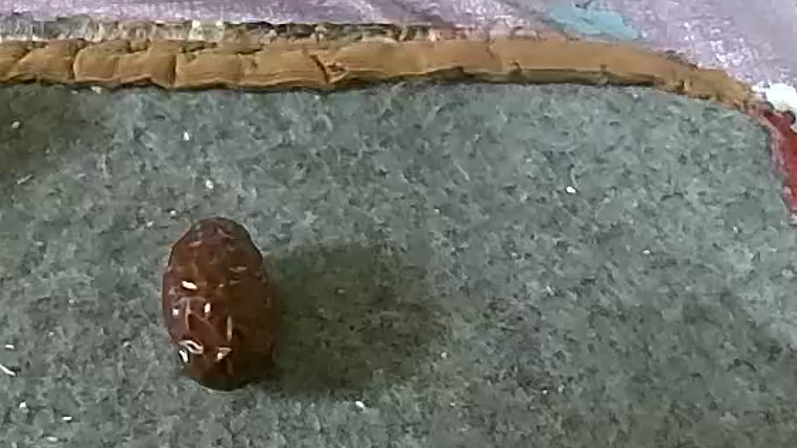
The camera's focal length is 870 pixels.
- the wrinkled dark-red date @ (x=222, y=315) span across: 0.7 in
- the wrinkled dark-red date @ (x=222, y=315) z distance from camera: 4.9 in
